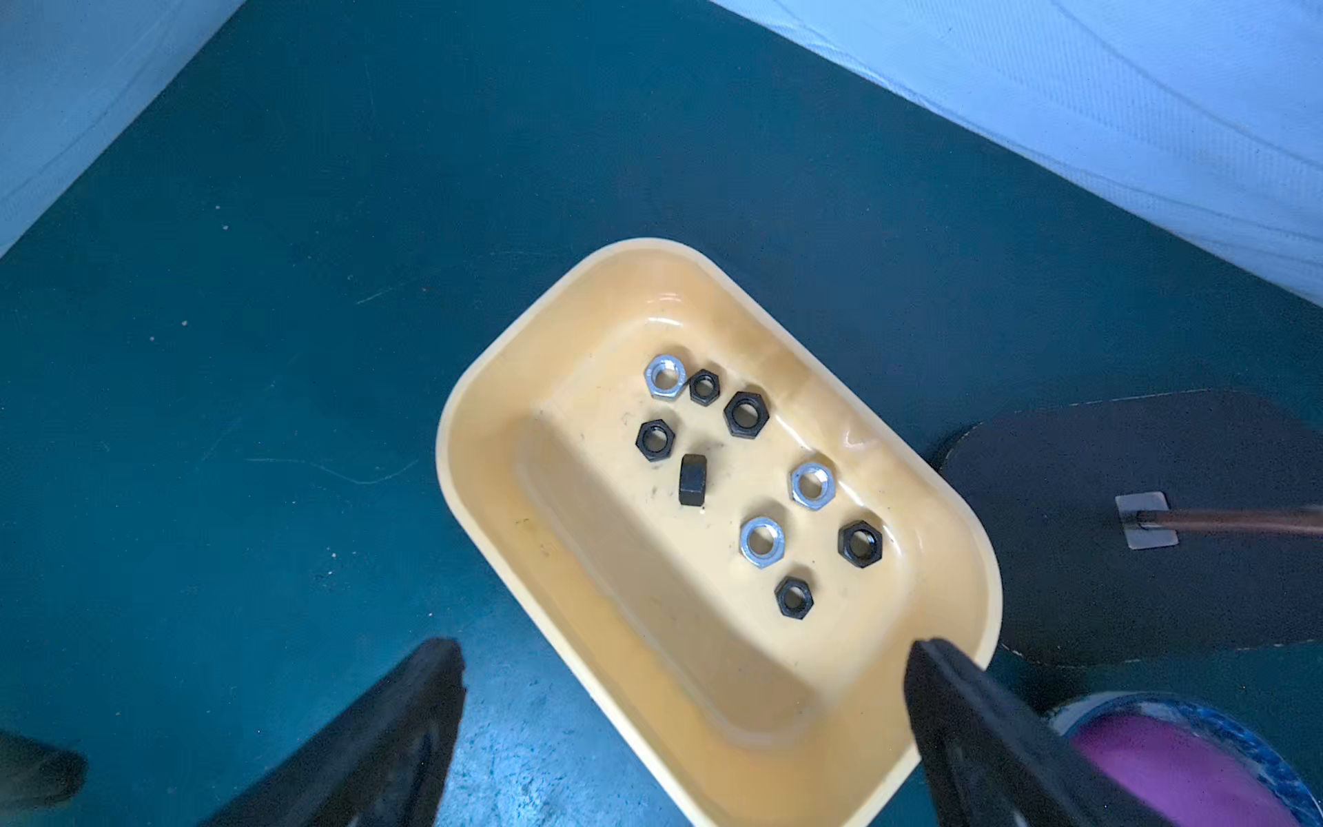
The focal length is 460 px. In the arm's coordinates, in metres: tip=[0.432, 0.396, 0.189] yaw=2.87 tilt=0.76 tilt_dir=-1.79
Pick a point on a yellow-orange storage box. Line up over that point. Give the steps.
Yellow-orange storage box: at (645, 594)
Going straight down, the gripper lands at: (685, 598)
Offset right in the image ≈ -0.022 m
Offset up in the image ≈ 0.002 m
Image right, in the arm's axes = (cos(yaw), sin(yaw)) = (cos(2.87), sin(2.87)) = (-0.963, 0.268)
Image up, in the arm's axes = (-sin(yaw), cos(yaw)) = (-0.268, -0.963)
Move = offset right * image right + offset up * image up = -0.022 * (-0.963, 0.268) + 0.002 * (-0.268, -0.963) = (0.021, -0.008) m
New position = tip + move = (0.432, 0.396) + (0.021, -0.008) = (0.453, 0.388) m
Distance to move = sqrt(0.021^2 + (-0.008)^2) = 0.022 m
Lined up before moving (within 0.02 m)? 0.022 >= 0.02, so no
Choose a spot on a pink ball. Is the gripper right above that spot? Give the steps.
Pink ball: at (1173, 774)
Going straight down, the gripper lands at: (685, 598)
Offset right in the image ≈ 0.182 m
Offset up in the image ≈ -0.049 m
Image right, in the arm's axes = (cos(yaw), sin(yaw)) = (cos(2.87), sin(2.87)) = (-0.963, 0.268)
Image up, in the arm's axes = (-sin(yaw), cos(yaw)) = (-0.268, -0.963)
Move = offset right * image right + offset up * image up = 0.182 * (-0.963, 0.268) + (-0.049) * (-0.268, -0.963) = (-0.162, 0.096) m
New position = tip + move = (0.432, 0.396) + (-0.162, 0.096) = (0.270, 0.492) m
Distance to move = sqrt((-0.162)^2 + 0.096^2) = 0.188 m
Lined up (within 0.02 m)? 0.188 >= 0.02, so no
